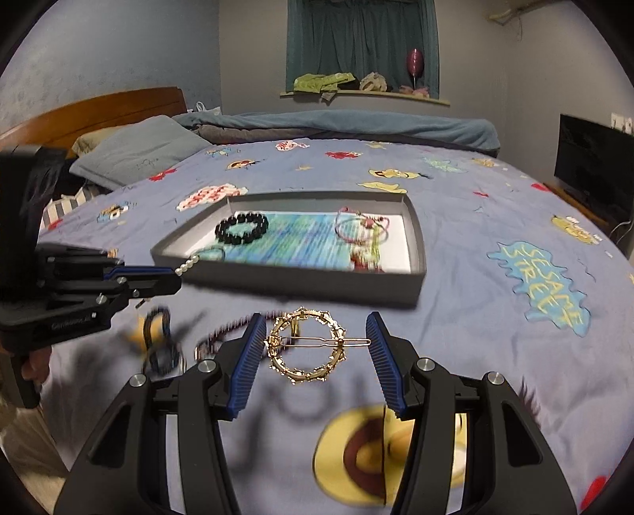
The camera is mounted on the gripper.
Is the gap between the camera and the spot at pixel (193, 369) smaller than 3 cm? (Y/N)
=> N
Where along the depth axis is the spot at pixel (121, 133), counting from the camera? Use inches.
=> 29.9 in
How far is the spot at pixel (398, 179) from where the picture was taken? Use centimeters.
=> 50.6 cm
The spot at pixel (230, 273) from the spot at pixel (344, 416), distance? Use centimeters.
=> 15.5 cm
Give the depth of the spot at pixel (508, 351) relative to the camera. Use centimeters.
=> 13.0 cm
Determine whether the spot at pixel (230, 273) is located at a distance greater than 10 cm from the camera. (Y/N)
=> Y
